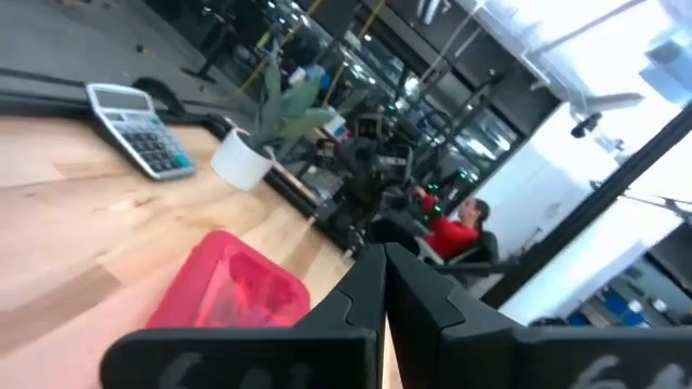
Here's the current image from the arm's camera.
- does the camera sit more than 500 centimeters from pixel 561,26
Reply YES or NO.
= NO
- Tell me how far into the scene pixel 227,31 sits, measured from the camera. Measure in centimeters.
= 439.7
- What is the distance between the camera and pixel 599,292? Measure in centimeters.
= 359.7
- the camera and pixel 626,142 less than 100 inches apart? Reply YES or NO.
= NO
